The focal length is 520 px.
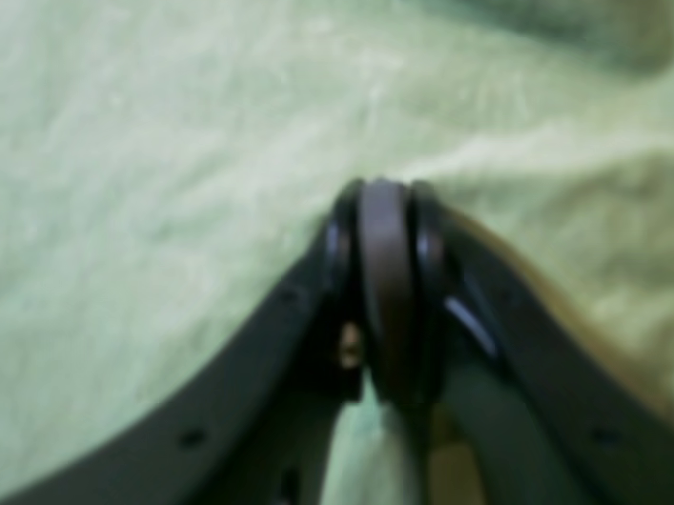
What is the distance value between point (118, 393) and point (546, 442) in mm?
106

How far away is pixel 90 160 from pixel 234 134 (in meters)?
0.05

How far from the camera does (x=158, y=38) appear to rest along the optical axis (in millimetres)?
161

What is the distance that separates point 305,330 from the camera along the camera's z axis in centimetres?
7.9

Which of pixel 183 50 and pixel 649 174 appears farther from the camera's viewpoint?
pixel 183 50

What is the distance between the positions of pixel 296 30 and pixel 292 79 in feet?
0.05

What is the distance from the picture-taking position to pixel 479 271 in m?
0.09

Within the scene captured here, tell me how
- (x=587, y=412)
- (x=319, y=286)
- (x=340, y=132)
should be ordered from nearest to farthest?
(x=587, y=412) < (x=319, y=286) < (x=340, y=132)

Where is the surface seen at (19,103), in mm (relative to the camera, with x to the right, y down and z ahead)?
(-92, -44, 167)

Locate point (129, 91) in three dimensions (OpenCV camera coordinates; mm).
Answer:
(-58, -46, 159)

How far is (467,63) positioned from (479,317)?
0.248 feet

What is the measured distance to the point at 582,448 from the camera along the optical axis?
0.173 feet

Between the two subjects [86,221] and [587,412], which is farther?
[86,221]

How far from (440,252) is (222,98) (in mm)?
81

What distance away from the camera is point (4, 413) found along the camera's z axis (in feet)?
0.47

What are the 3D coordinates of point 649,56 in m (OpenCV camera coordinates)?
(0.073, -0.046, 0.114)

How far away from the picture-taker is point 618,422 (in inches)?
2.20

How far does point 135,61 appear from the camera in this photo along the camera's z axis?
0.16m

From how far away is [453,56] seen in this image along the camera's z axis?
0.13 m

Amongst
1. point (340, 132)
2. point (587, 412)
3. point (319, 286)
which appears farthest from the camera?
point (340, 132)

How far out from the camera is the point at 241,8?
0.15 m

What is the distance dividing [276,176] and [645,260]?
8.8cm

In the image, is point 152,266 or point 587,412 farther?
point 152,266
